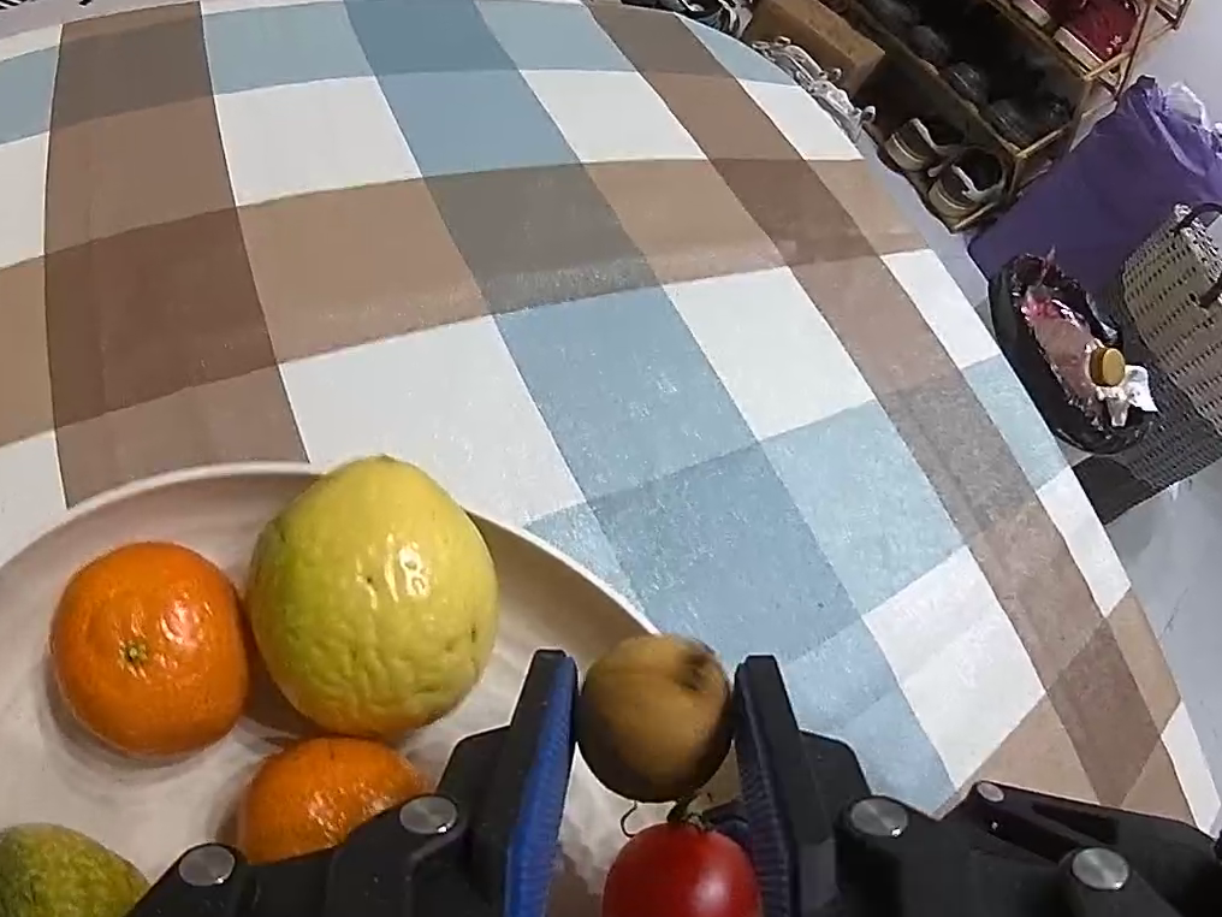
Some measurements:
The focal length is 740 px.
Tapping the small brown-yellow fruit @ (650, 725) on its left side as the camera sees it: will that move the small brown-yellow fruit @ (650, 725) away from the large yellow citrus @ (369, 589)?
yes
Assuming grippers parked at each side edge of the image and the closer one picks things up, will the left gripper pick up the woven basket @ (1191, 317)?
no
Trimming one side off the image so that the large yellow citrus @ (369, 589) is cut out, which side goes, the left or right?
left
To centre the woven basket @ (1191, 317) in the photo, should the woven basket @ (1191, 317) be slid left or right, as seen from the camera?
left
